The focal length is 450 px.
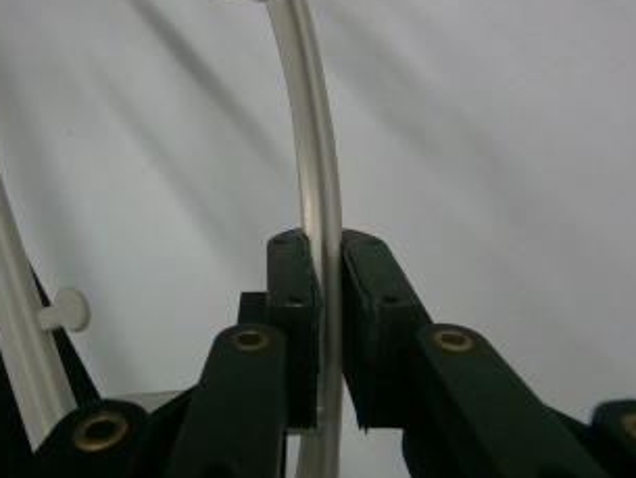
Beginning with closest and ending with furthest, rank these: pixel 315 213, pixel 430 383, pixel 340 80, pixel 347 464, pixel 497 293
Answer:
1. pixel 430 383
2. pixel 315 213
3. pixel 347 464
4. pixel 497 293
5. pixel 340 80

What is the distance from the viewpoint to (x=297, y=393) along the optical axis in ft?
0.25

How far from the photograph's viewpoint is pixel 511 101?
22.7cm

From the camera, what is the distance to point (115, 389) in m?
0.18

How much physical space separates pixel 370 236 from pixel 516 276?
119mm

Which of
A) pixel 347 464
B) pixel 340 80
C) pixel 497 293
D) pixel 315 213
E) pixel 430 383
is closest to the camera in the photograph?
pixel 430 383

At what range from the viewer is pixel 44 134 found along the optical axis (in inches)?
8.90

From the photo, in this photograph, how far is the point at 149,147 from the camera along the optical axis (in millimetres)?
223

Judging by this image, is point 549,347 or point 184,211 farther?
point 184,211

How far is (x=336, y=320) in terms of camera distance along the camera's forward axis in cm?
9.4

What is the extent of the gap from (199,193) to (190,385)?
0.288ft

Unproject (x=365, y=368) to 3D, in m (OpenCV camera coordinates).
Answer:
(0.008, 0.023, 0.080)

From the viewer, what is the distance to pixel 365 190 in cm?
21.2

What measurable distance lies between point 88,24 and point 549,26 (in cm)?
25.2

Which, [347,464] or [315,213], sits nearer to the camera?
[315,213]

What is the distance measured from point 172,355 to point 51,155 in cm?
12.4

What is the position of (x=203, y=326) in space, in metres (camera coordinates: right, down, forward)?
(-0.049, 0.038, 0.191)

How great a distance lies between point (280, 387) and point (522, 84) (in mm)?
222

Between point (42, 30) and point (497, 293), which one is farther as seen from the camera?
point (42, 30)

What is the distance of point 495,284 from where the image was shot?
196 mm

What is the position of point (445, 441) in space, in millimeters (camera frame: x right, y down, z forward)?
(17, 27, 63)

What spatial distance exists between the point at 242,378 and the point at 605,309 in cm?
18.2

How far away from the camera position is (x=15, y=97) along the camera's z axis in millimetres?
235
